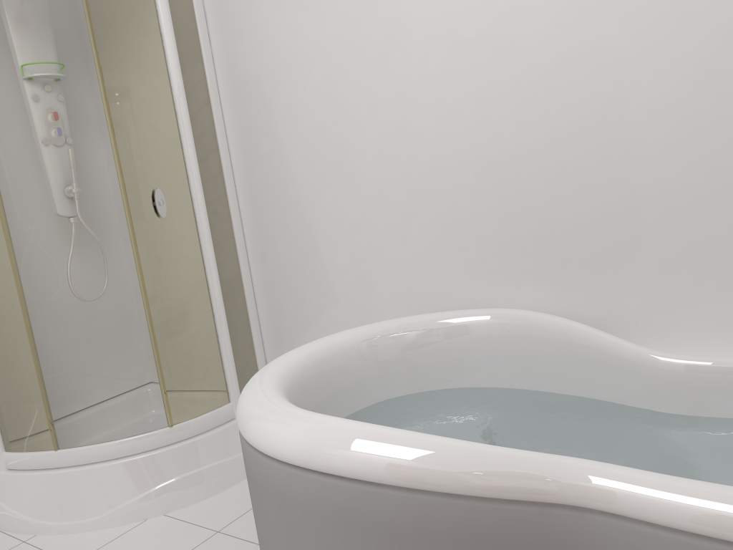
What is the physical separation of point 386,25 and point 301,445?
144 cm

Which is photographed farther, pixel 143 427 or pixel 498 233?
pixel 143 427

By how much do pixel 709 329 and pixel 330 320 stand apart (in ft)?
4.30

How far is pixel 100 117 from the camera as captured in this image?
304 cm

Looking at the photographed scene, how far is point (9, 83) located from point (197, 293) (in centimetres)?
130

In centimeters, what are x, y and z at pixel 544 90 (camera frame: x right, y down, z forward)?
(51, -53, 182)

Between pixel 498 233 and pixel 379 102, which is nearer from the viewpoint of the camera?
pixel 498 233

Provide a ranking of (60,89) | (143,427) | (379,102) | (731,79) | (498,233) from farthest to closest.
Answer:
1. (143,427)
2. (60,89)
3. (379,102)
4. (498,233)
5. (731,79)

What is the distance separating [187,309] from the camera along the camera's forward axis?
2.38 metres

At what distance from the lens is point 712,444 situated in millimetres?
1370

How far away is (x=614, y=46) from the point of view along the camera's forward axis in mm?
1691

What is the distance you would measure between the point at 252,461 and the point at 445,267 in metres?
1.02

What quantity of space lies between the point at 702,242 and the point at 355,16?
1294mm

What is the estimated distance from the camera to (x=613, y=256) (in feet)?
5.92

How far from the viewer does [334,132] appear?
2276mm

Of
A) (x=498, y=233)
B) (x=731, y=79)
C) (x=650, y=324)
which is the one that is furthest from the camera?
(x=498, y=233)

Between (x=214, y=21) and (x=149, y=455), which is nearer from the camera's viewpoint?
(x=149, y=455)

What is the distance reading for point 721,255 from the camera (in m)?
1.65

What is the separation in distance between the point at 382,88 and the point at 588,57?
0.68 metres

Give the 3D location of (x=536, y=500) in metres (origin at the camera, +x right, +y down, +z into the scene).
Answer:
(0.28, 0.38, 1.06)

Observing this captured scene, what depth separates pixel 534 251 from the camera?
194 centimetres

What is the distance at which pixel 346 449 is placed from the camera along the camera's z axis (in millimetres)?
1154

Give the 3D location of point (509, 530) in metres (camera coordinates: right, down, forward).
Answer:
(0.24, 0.43, 1.08)
